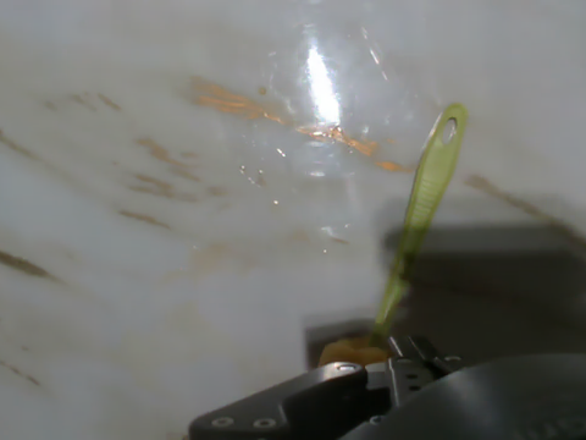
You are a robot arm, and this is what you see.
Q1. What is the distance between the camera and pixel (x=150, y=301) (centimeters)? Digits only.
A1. 30.6

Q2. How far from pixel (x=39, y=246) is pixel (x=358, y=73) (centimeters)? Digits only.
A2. 19.6

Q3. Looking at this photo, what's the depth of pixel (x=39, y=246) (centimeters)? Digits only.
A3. 31.0

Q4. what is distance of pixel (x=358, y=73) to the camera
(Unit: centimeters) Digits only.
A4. 28.2

